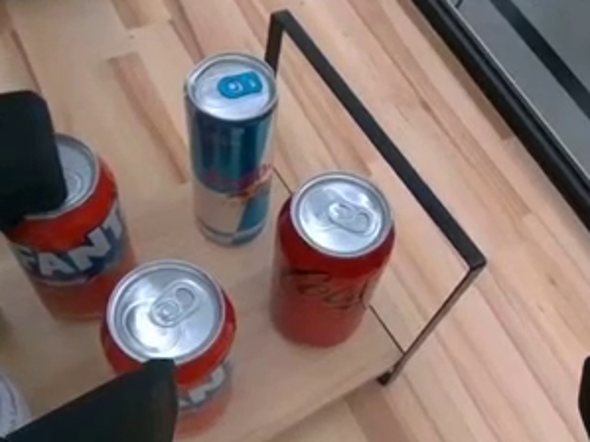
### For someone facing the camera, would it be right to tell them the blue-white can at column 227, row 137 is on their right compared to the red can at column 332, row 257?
yes

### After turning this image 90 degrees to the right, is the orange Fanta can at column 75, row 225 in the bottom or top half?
top

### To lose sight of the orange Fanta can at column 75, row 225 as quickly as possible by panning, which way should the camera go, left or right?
right

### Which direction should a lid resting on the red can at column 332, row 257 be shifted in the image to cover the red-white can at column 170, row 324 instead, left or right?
left

